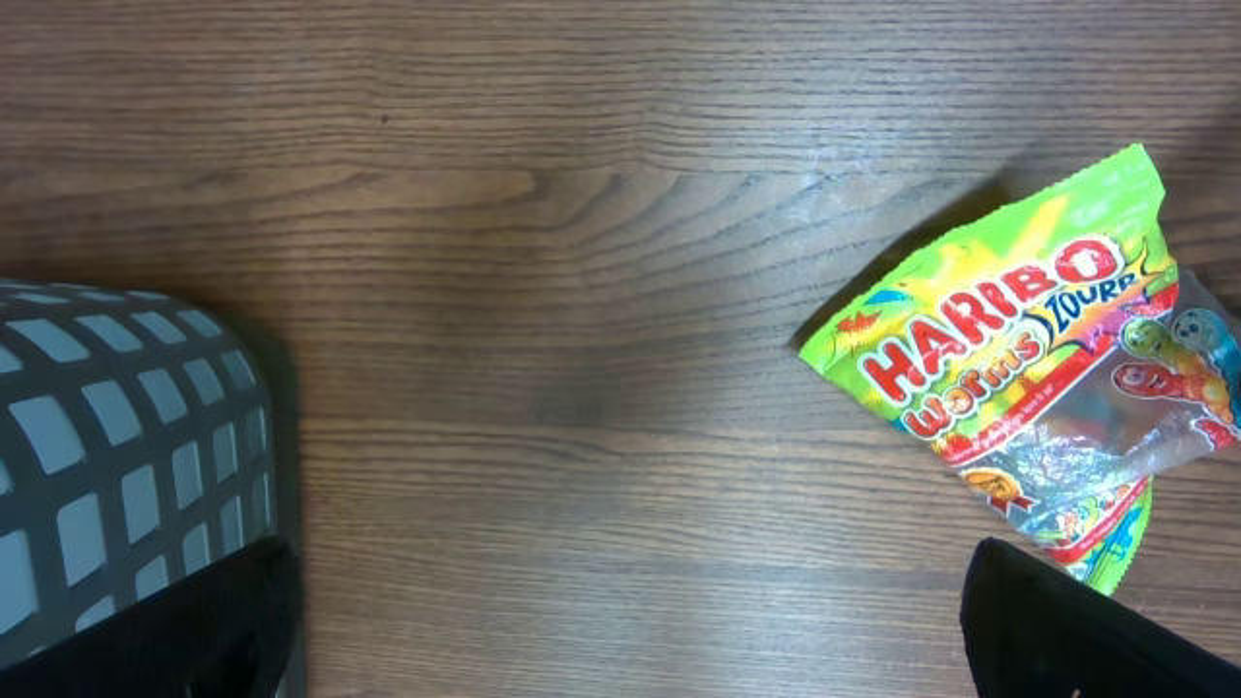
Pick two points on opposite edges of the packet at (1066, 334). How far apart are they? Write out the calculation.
True size ≈ 12.3 cm
Edge pixels: (954, 472), (1156, 224)
Size in the image = √((1156 − 954)² + (472 − 224)²) = 320 px
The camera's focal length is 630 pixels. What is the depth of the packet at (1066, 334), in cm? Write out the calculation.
Distance from the camera = focal length × true size / size in the image = 630 × 12.3 / 320 = 24.2 cm
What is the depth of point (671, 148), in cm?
28.2
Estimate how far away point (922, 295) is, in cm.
26.1
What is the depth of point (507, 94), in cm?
28.3
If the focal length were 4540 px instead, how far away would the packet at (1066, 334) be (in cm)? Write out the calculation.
Distance from the camera = focal length × true size / size in the image = 4540 × 12.3 / 320 = 174.5 cm
